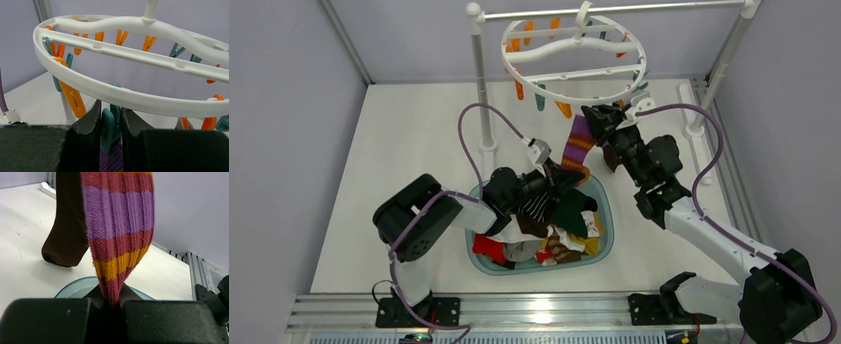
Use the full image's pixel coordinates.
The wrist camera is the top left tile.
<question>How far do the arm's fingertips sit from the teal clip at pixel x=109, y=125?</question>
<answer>It's 0.043 m.</answer>
